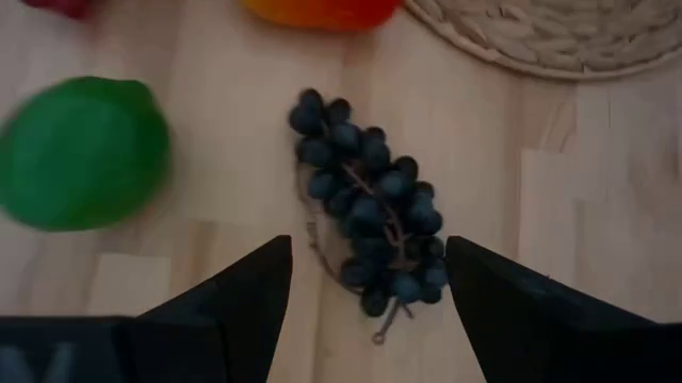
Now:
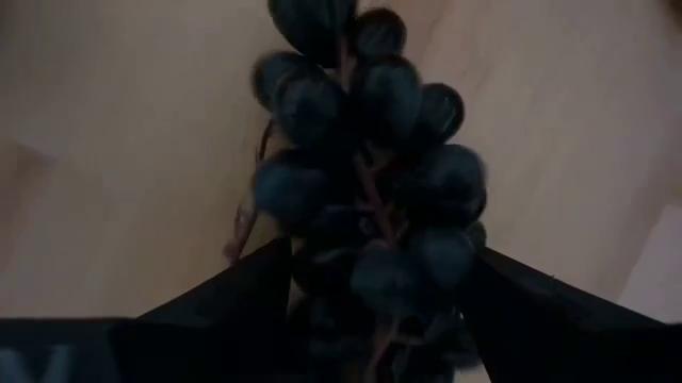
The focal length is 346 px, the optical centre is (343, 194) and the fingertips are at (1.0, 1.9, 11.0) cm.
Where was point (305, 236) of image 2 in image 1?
[338, 215]
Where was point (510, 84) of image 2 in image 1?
[416, 116]
